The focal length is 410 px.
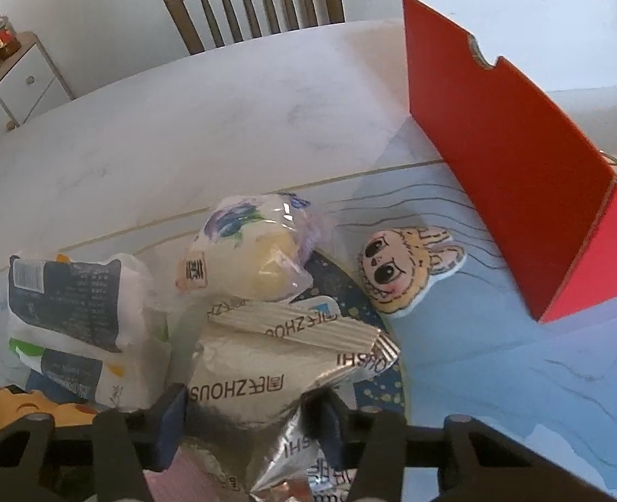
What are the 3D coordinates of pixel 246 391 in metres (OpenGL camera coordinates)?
(-0.019, -0.044, -0.122)

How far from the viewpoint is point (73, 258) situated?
0.297 metres

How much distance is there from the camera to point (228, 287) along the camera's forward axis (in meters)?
0.202

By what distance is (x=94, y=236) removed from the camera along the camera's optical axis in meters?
0.309

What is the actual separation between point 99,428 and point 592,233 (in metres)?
0.183

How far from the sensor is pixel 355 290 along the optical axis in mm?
237

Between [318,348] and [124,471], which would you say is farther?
[318,348]

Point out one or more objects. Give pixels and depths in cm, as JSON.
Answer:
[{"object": "wrapped bun", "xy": [249, 250], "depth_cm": 20.6}, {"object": "crinkled silver snack bag", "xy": [255, 360], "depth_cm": 12.8}, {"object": "open red box", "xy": [509, 167], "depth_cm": 20.0}]

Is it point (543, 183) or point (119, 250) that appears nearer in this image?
point (543, 183)

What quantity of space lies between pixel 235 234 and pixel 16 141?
494 mm

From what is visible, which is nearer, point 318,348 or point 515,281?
point 318,348

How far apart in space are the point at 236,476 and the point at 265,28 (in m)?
1.164

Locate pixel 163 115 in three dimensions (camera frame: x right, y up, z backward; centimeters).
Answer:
(-15.1, 14.9, -40.5)

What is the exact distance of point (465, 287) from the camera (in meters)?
0.226

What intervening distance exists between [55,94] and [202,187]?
103.2cm

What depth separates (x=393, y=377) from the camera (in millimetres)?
201

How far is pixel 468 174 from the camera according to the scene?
0.846 feet

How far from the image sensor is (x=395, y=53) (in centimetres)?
40.4
